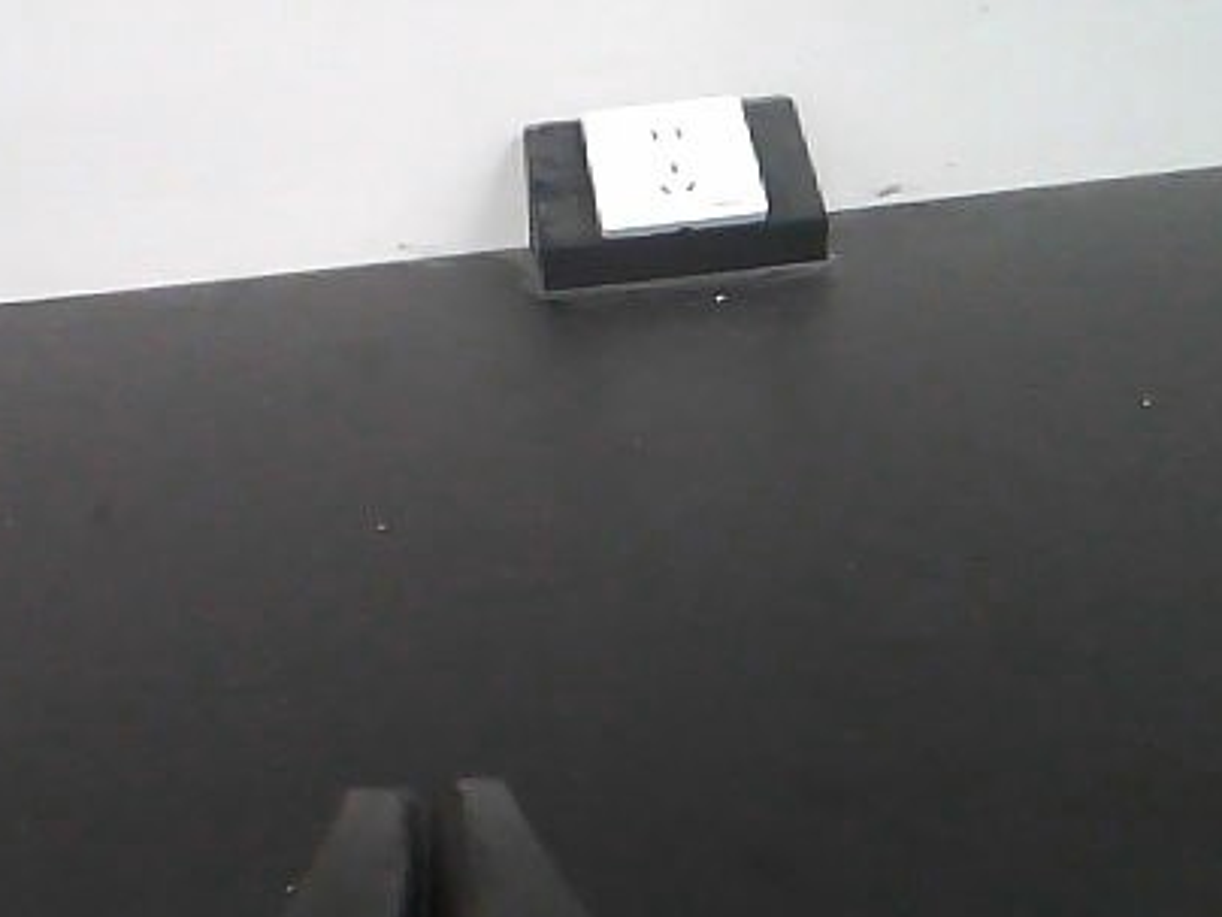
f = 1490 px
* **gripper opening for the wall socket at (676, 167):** 87 mm
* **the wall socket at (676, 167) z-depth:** 782 mm
